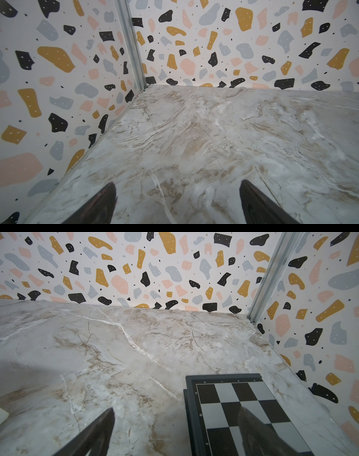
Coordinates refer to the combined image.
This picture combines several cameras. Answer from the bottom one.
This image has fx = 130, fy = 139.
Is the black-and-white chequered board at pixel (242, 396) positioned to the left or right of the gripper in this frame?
right
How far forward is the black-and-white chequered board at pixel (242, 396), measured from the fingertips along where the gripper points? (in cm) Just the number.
6.4
